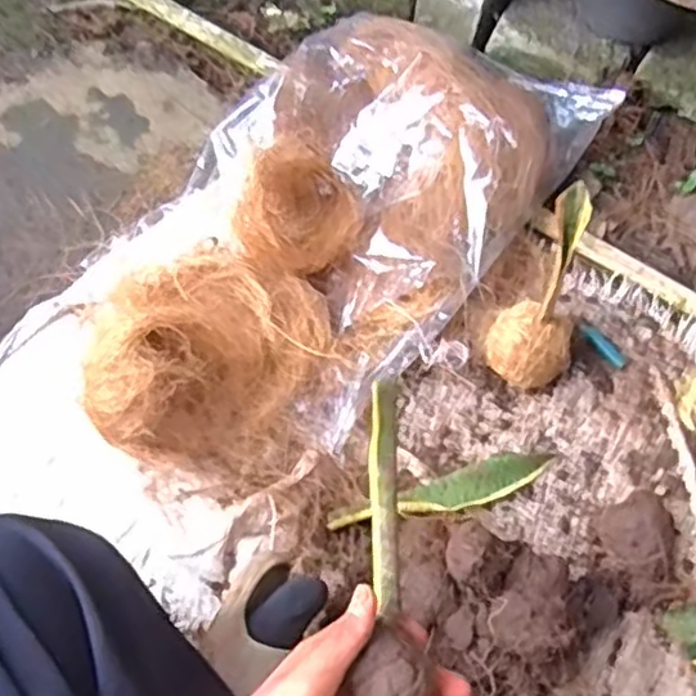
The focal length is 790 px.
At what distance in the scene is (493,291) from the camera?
0.76 m

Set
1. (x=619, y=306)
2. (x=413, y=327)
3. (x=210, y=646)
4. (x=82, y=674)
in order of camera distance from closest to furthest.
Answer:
(x=82, y=674)
(x=210, y=646)
(x=413, y=327)
(x=619, y=306)

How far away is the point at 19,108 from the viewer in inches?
33.00

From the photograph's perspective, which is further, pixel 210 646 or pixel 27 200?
pixel 27 200

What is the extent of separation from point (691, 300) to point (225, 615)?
1.734ft

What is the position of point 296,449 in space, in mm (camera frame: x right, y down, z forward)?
(-44, 88, 690)

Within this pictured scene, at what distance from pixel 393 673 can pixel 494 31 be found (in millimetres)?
693

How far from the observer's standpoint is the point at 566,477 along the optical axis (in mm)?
708

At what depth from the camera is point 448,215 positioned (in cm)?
73.0

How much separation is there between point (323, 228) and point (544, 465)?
0.29 m

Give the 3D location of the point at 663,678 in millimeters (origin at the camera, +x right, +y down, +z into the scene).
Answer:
(254, 266, 638)

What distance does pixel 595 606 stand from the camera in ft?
2.11

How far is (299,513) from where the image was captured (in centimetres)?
67.1

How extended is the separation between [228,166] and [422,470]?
35.1cm

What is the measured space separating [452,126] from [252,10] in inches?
13.79

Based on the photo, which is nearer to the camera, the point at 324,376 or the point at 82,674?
the point at 82,674

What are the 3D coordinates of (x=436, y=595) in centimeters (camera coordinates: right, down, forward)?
(6.8, 18.8, 60.8)

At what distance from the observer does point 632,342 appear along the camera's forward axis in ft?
2.51

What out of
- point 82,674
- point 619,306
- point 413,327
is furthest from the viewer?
point 619,306

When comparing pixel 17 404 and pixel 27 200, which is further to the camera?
pixel 27 200

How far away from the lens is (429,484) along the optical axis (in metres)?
0.69

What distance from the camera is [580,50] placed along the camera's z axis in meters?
0.83

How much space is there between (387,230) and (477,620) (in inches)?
13.59
